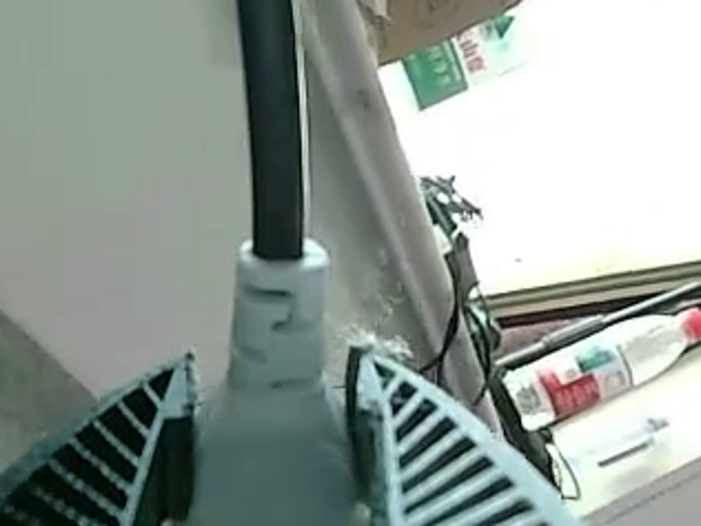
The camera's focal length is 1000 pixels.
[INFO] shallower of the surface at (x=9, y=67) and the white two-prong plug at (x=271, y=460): The white two-prong plug at (x=271, y=460).
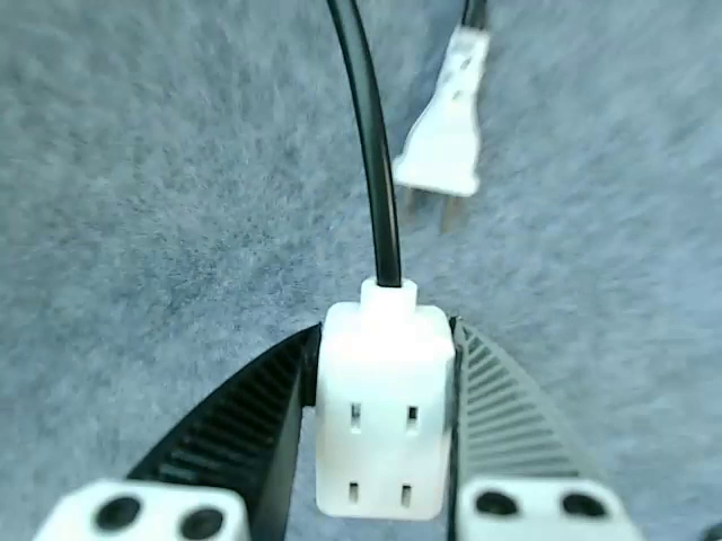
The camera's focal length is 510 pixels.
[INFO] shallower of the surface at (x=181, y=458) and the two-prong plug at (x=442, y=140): The surface at (x=181, y=458).
